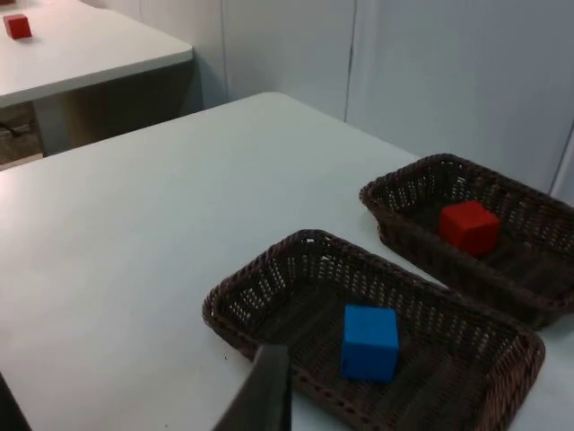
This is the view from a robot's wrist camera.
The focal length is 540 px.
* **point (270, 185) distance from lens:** 854 mm
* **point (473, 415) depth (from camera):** 498 mm
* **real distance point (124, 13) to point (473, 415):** 1484 mm
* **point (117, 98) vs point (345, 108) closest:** Point (345, 108)
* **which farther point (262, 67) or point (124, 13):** Point (124, 13)
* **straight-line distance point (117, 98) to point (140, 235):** 1130 mm
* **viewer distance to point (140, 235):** 741 mm
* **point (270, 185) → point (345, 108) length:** 269 mm
